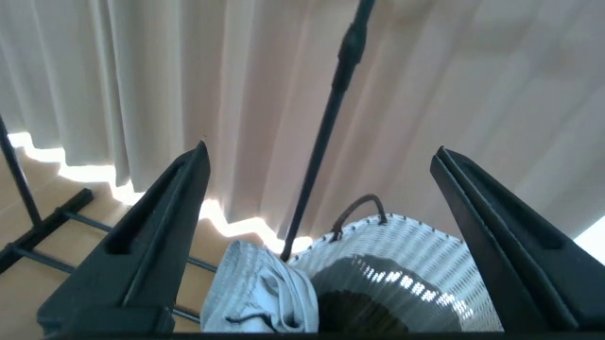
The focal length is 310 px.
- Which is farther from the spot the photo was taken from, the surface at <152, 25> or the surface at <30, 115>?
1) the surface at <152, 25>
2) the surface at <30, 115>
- 2
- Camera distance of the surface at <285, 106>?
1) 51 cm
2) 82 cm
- 2
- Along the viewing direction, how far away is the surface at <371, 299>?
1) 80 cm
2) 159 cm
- 1
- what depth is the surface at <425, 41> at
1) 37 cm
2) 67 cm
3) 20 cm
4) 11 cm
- 2
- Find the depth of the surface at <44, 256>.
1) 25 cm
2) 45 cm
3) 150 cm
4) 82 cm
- 4
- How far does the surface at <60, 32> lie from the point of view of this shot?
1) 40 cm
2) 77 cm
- 2
